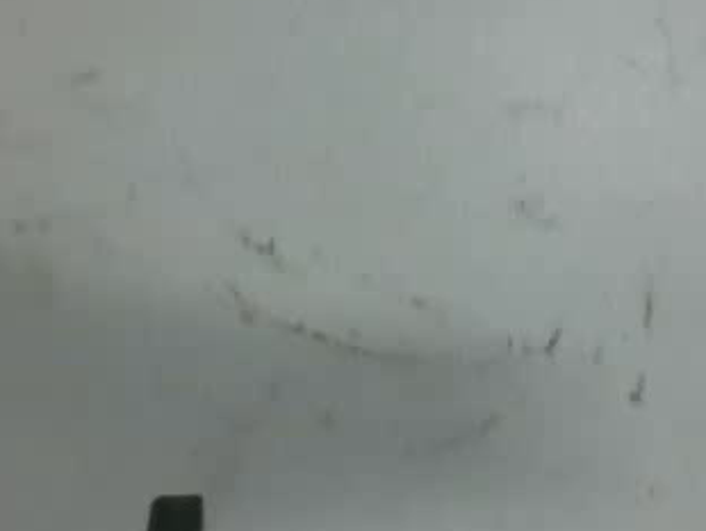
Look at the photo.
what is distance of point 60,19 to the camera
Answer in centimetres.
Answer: 24 centimetres.
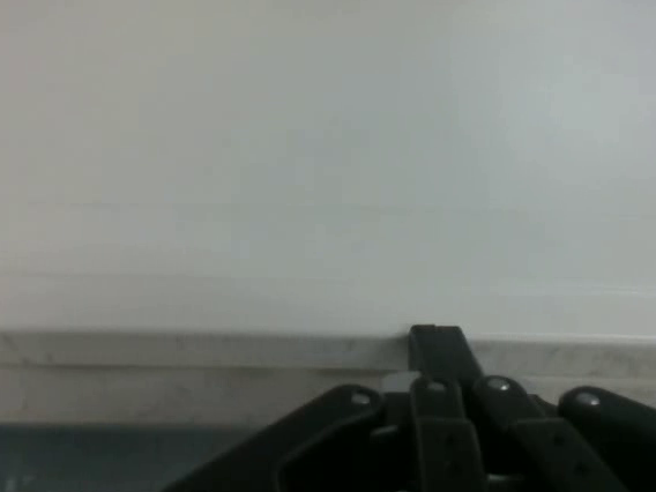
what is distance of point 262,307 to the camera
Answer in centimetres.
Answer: 18 centimetres.
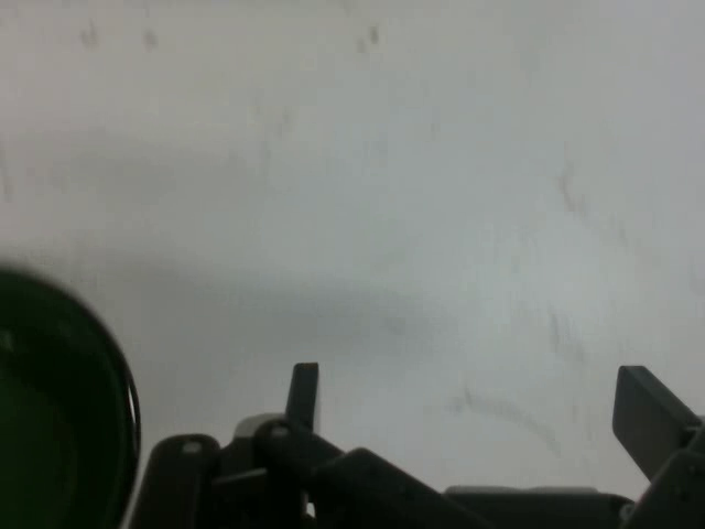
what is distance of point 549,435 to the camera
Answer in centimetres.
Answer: 30 centimetres.
